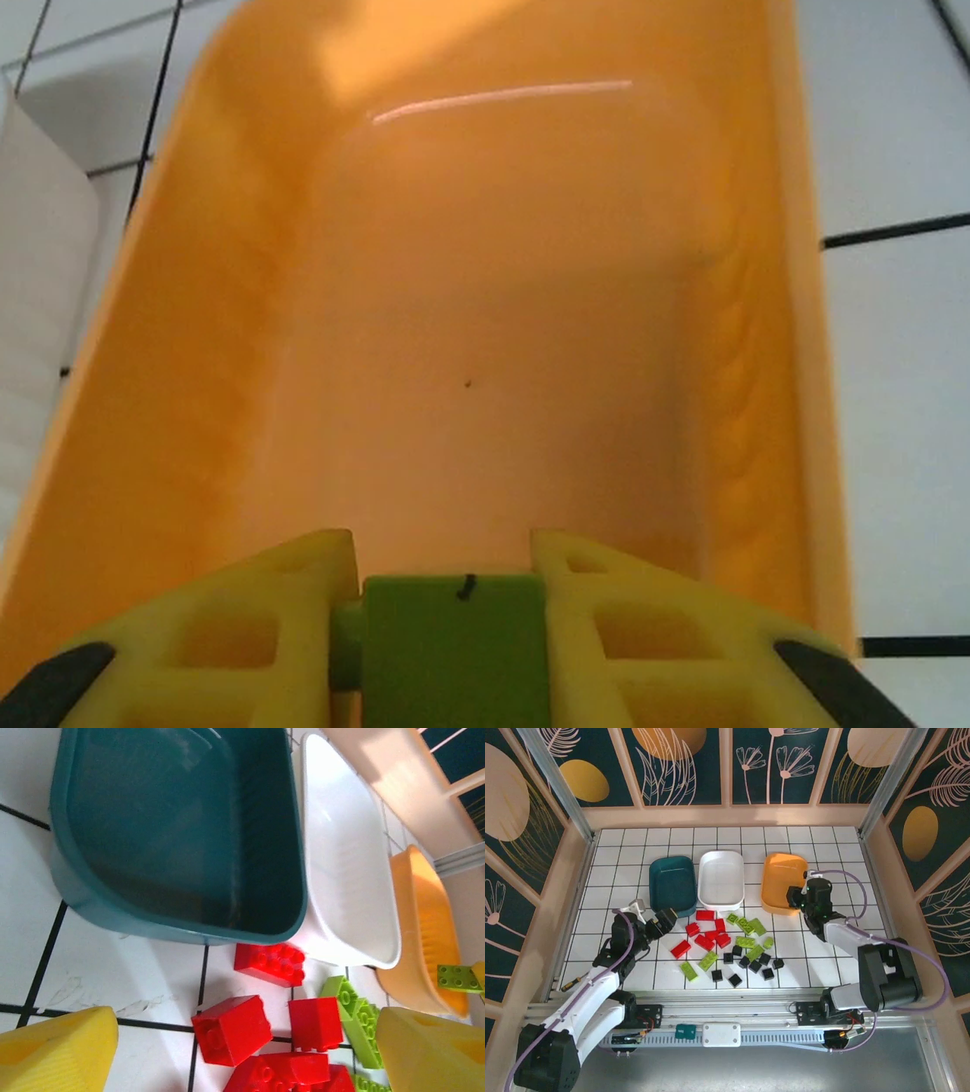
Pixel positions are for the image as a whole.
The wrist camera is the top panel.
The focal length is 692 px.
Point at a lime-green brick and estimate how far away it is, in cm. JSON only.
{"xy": [454, 660], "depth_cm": 6.0}
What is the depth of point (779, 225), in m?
0.13
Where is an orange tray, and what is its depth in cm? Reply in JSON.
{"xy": [475, 327], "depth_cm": 20.9}
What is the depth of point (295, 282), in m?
0.24
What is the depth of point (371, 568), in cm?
7.8
